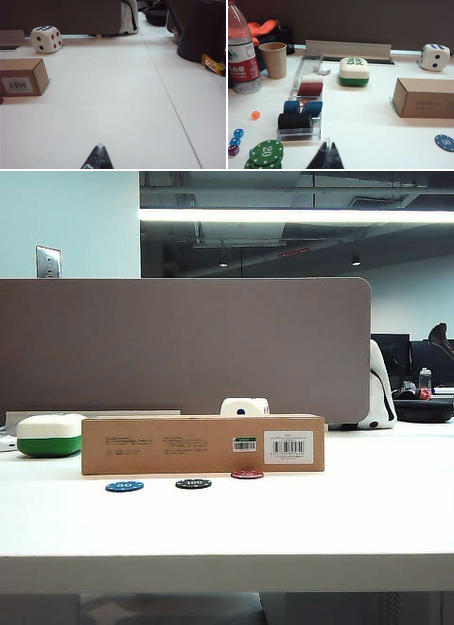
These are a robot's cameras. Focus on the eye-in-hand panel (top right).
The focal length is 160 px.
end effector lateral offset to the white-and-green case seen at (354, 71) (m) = right: 0.034
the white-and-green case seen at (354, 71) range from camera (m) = 0.435
